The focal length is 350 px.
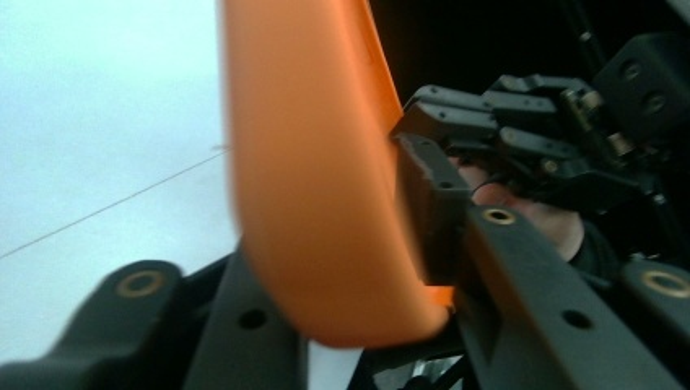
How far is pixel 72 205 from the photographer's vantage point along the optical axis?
0.18 meters

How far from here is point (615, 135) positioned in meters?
0.17

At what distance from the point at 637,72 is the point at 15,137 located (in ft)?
0.98

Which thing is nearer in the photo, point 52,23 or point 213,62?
point 52,23

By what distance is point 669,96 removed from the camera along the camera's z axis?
0.15 metres

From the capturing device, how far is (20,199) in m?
0.16

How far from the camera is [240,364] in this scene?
46 millimetres

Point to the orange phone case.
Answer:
(318, 187)

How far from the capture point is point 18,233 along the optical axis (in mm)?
156

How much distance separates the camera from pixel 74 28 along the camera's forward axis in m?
0.22

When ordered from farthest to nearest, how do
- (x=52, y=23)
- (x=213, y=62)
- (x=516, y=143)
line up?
(x=213, y=62) > (x=52, y=23) > (x=516, y=143)

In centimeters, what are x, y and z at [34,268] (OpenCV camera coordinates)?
(-13.8, 3.3, 15.6)

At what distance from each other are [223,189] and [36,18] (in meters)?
0.14

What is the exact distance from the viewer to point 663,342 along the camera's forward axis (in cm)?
5.1

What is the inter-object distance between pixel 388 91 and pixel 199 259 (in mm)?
154

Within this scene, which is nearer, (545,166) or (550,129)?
(545,166)

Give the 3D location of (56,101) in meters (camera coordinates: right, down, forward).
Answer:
(-0.157, -0.051, 0.190)

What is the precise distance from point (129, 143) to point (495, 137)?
20.5 centimetres
